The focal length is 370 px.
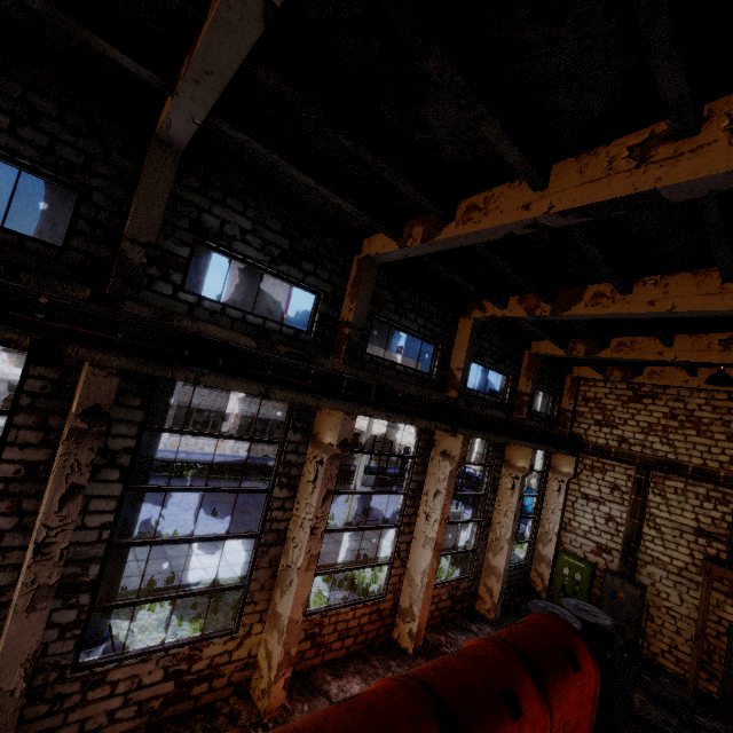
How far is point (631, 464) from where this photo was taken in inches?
593

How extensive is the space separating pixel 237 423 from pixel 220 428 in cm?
1057

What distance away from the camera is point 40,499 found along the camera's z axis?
5605mm

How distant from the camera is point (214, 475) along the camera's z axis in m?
24.2

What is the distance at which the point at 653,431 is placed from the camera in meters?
14.8

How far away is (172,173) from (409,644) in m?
12.7

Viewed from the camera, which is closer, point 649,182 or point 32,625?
point 649,182

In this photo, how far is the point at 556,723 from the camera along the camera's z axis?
764cm

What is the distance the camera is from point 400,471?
36.0 m

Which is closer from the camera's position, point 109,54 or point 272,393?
point 109,54

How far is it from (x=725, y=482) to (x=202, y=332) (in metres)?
17.5

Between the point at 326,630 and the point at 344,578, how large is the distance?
223 inches

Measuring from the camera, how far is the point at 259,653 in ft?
26.7

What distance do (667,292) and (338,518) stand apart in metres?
19.5

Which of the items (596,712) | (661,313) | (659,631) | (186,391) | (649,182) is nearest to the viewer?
(649,182)

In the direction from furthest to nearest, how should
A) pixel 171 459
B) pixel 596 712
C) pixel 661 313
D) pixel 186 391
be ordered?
pixel 186 391
pixel 171 459
pixel 596 712
pixel 661 313

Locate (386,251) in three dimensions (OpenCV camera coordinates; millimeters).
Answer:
(442, -2539, 8086)

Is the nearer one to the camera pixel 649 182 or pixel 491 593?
pixel 649 182

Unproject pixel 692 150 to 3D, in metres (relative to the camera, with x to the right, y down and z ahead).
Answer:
(3.75, -2.49, 4.22)

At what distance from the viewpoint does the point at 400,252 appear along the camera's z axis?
7949 millimetres

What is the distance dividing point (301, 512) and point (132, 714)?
14.5 ft

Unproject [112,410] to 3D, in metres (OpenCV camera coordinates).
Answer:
(-4.22, 0.73, 6.10)

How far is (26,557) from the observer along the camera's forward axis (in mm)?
5289
